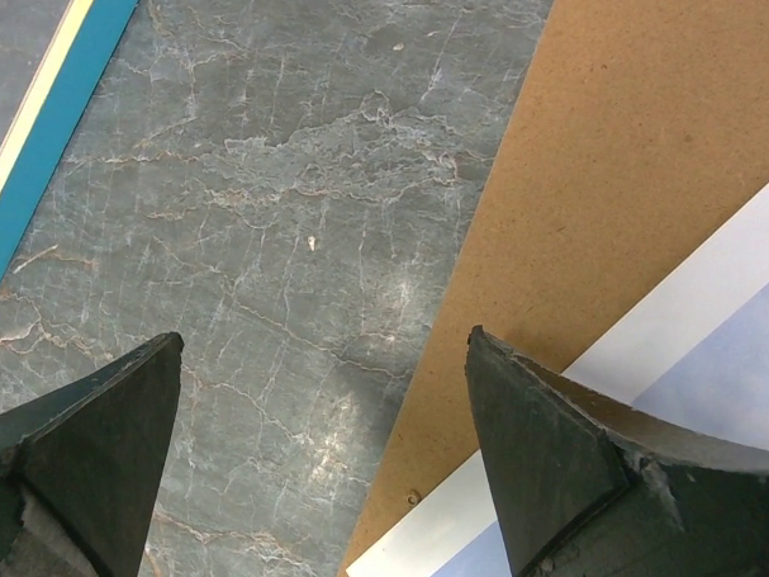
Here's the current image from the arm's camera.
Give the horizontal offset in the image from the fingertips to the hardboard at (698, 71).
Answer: Just about 10.0 centimetres right.
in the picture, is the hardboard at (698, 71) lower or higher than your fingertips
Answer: The hardboard at (698, 71) is higher in the picture.
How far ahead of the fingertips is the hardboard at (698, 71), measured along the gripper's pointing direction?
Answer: About 5.3 centimetres along the axis.
